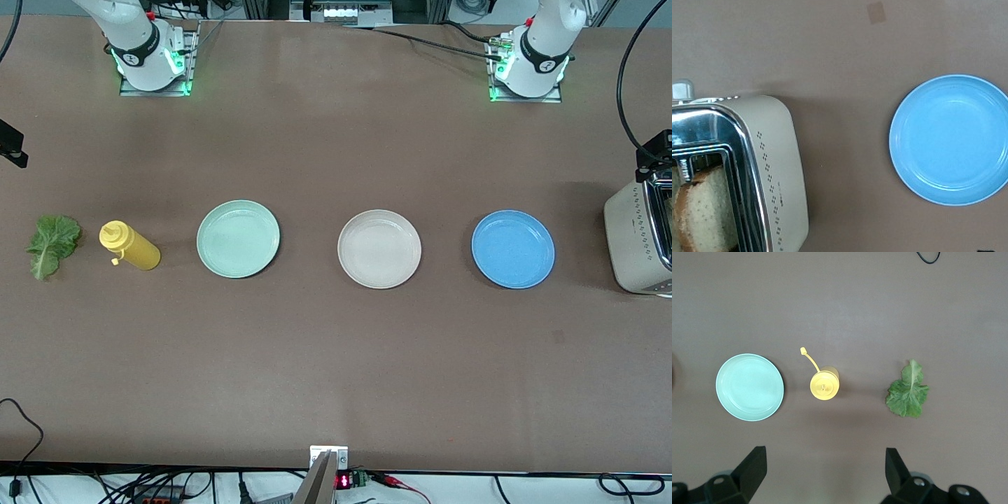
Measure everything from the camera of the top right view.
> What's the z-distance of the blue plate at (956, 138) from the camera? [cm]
Approximately 55.6 centimetres.
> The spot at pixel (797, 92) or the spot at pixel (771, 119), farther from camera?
That would be the spot at pixel (797, 92).
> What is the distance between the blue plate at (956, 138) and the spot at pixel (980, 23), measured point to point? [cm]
approx 17.7 centimetres
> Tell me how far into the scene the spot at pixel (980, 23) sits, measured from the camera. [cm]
It's about 53.6 centimetres away.
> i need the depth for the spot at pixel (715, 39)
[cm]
Close to 60.6 centimetres.
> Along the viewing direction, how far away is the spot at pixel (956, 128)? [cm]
The camera is 55.3 centimetres from the spot at pixel (956, 128).
